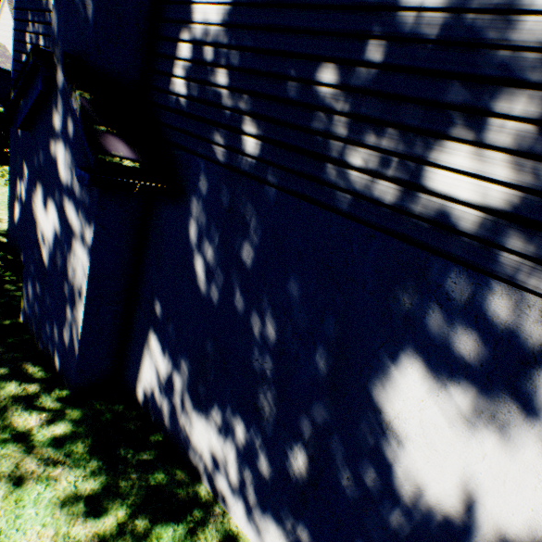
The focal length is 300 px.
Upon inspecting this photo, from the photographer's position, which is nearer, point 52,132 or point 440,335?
point 440,335

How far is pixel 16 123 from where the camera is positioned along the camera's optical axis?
4117 mm

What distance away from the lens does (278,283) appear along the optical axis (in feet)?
8.75

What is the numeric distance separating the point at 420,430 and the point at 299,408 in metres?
1.00

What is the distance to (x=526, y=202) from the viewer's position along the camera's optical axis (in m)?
1.61

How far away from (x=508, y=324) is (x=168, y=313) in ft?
10.9

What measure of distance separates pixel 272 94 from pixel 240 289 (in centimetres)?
177

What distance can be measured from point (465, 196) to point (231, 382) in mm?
2668

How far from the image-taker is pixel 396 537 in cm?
223

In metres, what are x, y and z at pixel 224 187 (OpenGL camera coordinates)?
(-0.45, 0.82, -2.95)

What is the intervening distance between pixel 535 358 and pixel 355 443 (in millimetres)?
1413

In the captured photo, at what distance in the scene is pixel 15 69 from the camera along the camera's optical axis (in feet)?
19.2

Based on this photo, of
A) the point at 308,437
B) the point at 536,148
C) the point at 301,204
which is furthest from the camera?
the point at 308,437

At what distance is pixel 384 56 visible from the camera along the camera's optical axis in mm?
1982

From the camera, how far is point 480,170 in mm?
1727

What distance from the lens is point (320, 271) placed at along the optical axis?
94.9 inches

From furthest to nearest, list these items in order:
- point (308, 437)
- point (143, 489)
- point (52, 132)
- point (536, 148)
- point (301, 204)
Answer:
point (52, 132) > point (143, 489) > point (308, 437) > point (301, 204) > point (536, 148)

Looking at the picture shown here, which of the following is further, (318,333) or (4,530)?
(4,530)

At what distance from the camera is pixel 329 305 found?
239 centimetres

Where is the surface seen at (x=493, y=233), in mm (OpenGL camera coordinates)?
(1319, 224, -1715)

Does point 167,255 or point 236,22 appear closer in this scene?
point 236,22

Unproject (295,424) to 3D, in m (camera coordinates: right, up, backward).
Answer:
(0.22, -1.41, -2.70)

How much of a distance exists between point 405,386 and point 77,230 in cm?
380
